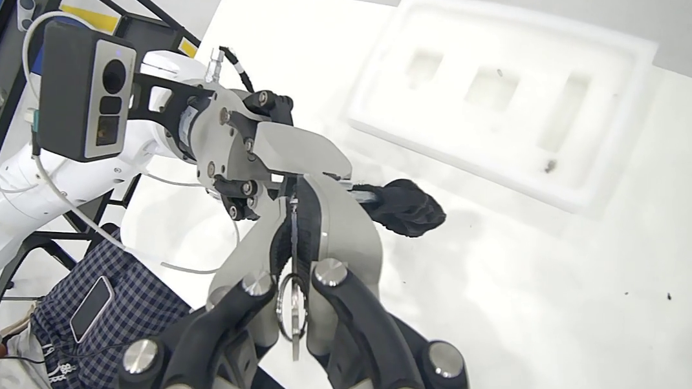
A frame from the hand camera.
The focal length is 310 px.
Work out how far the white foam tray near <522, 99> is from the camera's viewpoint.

35.9 cm

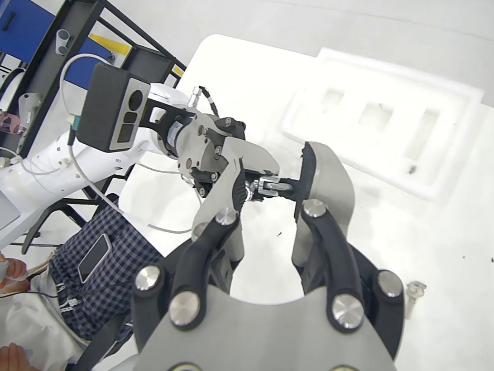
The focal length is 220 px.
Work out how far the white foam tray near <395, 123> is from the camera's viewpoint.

38.7 cm

